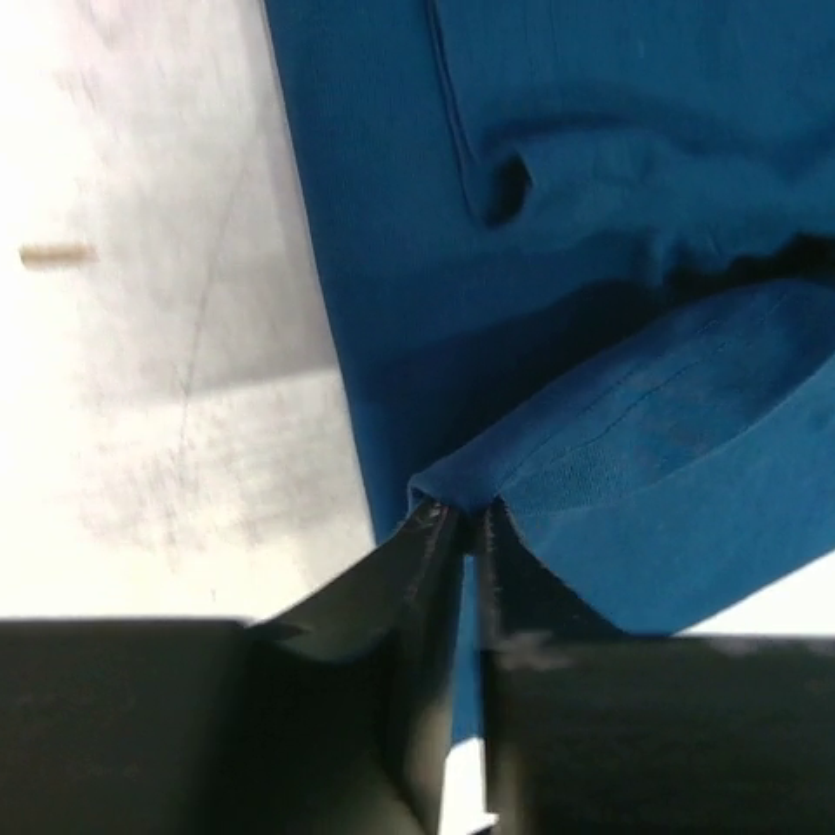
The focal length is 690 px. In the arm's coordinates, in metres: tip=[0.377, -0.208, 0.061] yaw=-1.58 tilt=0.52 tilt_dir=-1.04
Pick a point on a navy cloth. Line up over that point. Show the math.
Navy cloth: at (665, 265)
Where the gripper would land: (400, 402)
Error right in the image ≈ 0.079 m
Error up in the image ≈ 0.026 m
Image right, in the arm's axes = (cos(yaw), sin(yaw)) = (cos(-1.58), sin(-1.58)) = (-0.009, -1.000)
Image up, in the arm's axes = (-sin(yaw), cos(yaw)) = (1.000, -0.009)
Move = error right * image right + error up * image up = 0.079 * (-0.009, -1.000) + 0.026 * (1.000, -0.009) = (0.025, -0.079) m
Target = tip + move = (0.377, -0.208) + (0.025, -0.079) = (0.402, -0.287) m
Distance to move = sqrt(0.025^2 + (-0.079)^2) = 0.083 m
Lined up before moving (within 0.02 m)? 0.083 >= 0.02, so no
